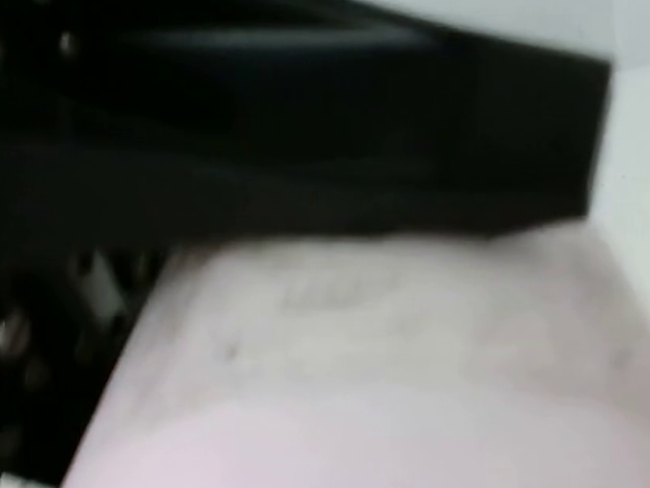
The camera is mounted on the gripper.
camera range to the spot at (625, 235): 0.668m
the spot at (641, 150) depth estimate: 0.767m
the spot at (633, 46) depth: 0.971m
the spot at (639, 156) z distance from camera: 0.760m
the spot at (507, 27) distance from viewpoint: 0.968m
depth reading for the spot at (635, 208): 0.694m
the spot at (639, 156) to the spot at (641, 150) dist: 0.010m
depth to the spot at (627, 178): 0.734m
